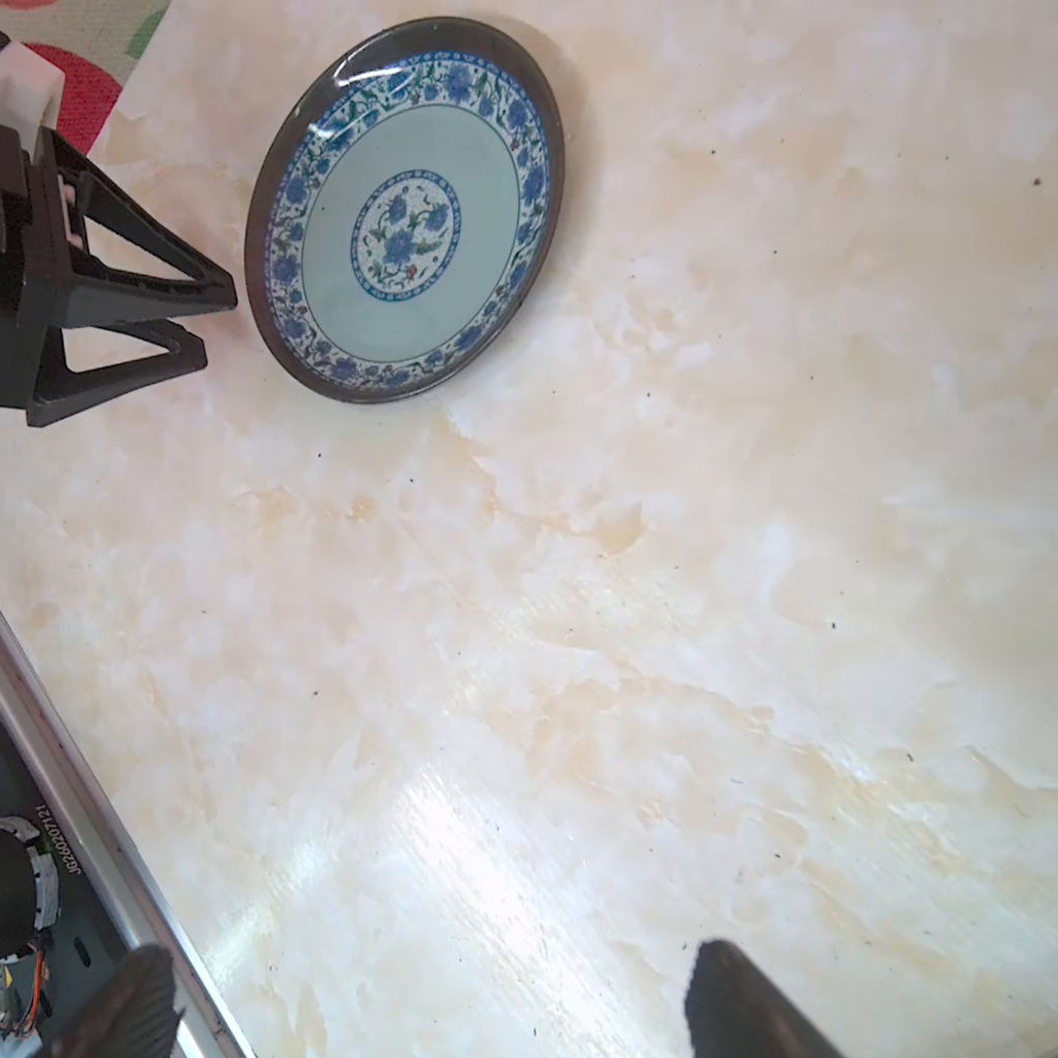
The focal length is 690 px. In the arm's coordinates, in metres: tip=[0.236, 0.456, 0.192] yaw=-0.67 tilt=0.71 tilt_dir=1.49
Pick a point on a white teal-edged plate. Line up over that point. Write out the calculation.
White teal-edged plate: at (410, 186)
Spot straight below the gripper: (631, 782)
Error right in the picture ~ -0.084 m
Error up in the picture ~ 0.236 m
Picture right, in the arm's axes = (cos(yaw), sin(yaw)) = (cos(-0.67), sin(-0.67)) = (0.784, -0.621)
Picture up, in the arm's axes = (-sin(yaw), cos(yaw)) = (0.621, 0.784)
Move = error right * picture right + error up * picture up = -0.084 * (0.784, -0.621) + 0.236 * (0.621, 0.784) = (0.081, 0.237) m
Target = tip + move = (0.236, 0.456) + (0.081, 0.237) = (0.317, 0.693) m
Length of the move = sqrt(0.081**2 + 0.237**2) = 0.250 m
Lined up before the move (within 0.02 m)? 0.250 >= 0.02, so no
